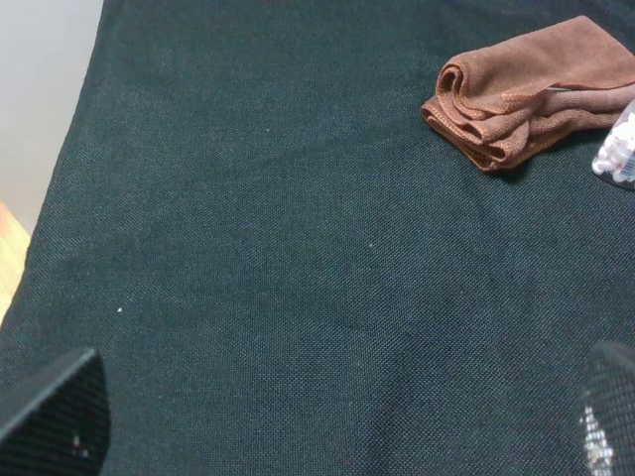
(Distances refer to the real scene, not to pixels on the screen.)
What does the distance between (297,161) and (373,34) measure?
15.8 cm

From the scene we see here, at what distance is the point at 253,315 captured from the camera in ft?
1.272

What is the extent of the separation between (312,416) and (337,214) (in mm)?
145

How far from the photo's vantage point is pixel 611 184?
0.444 m

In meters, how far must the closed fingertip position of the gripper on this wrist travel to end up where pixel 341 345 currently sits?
0.256

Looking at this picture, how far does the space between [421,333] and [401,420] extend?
0.057 meters

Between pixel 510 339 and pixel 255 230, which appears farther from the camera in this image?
pixel 255 230

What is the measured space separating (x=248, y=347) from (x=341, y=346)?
0.191 ft

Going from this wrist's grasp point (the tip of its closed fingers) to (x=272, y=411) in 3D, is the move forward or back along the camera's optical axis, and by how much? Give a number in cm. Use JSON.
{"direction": "forward", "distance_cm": 23.2}

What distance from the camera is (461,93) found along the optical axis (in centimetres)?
45.0

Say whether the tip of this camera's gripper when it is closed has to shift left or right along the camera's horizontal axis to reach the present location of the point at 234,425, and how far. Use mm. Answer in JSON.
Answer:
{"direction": "left", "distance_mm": 55}

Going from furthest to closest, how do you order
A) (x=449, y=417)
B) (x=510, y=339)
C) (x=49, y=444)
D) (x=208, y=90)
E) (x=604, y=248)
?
(x=208, y=90) → (x=604, y=248) → (x=510, y=339) → (x=449, y=417) → (x=49, y=444)

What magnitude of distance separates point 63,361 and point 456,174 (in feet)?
1.229

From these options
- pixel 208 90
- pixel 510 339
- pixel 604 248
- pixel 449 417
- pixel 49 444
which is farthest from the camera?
pixel 208 90

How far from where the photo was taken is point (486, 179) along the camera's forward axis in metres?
0.447

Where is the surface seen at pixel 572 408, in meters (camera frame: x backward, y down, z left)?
(-0.356, 0.097, -0.146)

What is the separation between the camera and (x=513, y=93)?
436 millimetres

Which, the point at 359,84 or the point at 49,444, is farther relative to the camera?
the point at 359,84

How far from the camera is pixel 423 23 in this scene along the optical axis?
1.775 ft

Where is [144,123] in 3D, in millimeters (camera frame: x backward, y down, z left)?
(-476, -93, 140)

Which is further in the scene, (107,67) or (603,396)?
(107,67)

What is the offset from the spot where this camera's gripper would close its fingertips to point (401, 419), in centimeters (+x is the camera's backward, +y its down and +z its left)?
(-22.9, 7.4, -4.2)

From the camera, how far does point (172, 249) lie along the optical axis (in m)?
0.413

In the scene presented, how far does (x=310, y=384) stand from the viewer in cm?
36.4

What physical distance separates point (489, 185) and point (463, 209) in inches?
1.18

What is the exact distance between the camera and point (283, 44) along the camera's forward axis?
1.726 feet

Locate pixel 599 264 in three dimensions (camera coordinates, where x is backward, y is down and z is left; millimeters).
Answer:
(-408, 15, -186)
